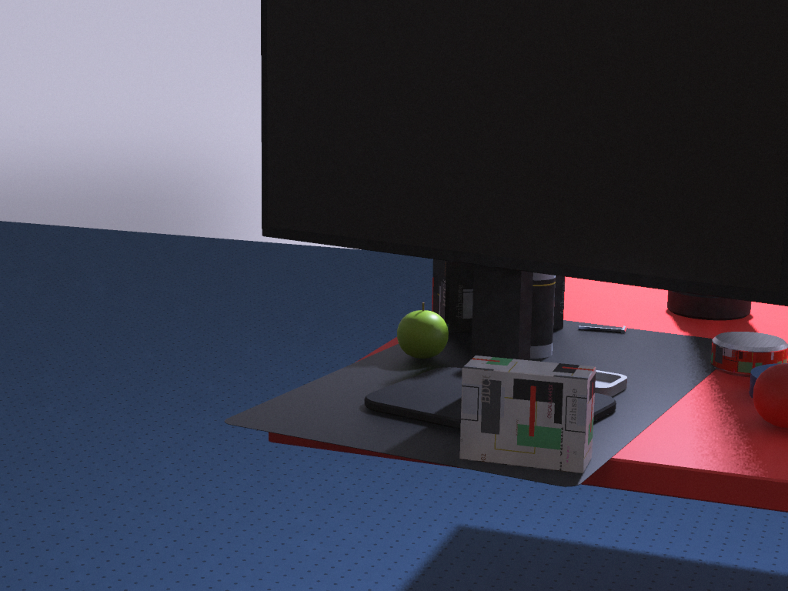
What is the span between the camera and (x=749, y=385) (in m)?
1.425

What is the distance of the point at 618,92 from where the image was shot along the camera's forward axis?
122.1 centimetres

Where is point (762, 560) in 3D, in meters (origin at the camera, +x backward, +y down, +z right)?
(-2.750, 0.549, 0.764)

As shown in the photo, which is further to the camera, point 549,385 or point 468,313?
point 468,313

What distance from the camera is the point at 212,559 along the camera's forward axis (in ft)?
8.887

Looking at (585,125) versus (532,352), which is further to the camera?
(532,352)

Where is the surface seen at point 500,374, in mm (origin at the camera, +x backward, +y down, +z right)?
(-1170, 69, 94)

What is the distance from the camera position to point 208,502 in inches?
119.12

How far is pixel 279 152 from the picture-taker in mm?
1457

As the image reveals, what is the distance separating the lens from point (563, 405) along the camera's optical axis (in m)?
1.157

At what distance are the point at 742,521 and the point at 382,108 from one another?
75.22 inches

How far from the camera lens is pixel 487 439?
3.888 feet

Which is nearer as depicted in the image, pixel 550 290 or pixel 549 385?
pixel 549 385

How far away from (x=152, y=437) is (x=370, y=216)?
7.286 ft

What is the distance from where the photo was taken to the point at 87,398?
3.835 metres

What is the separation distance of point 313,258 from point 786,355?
4705mm

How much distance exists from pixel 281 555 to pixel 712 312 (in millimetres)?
1272
